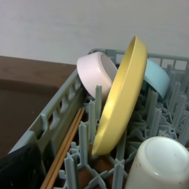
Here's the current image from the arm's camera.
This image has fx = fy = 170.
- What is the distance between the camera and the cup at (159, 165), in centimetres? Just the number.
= 15.5
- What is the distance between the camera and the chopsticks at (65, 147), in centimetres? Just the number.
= 28.8
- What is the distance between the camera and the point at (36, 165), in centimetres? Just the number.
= 9.6
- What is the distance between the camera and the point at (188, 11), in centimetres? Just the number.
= 46.7
